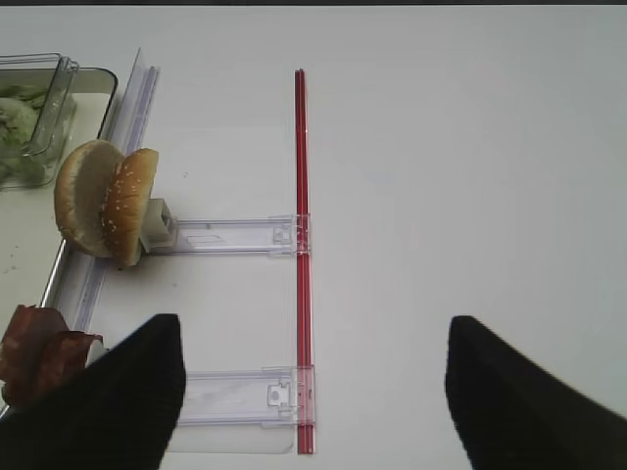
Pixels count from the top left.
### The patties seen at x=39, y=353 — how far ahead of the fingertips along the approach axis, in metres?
0.140 metres in the pointing direction.

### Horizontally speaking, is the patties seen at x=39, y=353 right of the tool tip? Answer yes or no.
no

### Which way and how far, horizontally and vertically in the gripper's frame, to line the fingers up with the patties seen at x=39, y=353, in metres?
It's 0.163 metres to the left and 0.105 metres down.

